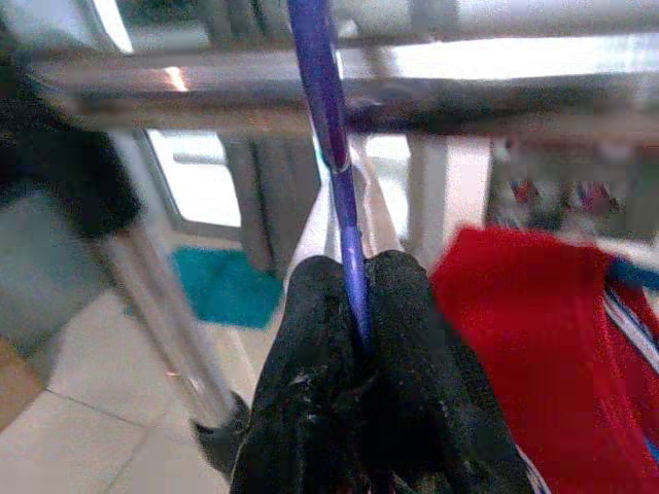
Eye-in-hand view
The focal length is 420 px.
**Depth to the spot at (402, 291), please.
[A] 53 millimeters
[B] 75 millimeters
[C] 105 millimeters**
[B]

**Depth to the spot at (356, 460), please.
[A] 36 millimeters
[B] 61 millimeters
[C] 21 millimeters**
[B]

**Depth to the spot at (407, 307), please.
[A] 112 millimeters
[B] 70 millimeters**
[B]

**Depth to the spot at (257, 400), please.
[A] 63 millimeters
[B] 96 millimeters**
[A]

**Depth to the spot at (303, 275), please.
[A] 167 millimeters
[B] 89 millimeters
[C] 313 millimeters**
[B]

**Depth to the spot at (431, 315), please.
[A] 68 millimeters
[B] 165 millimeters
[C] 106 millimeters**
[A]

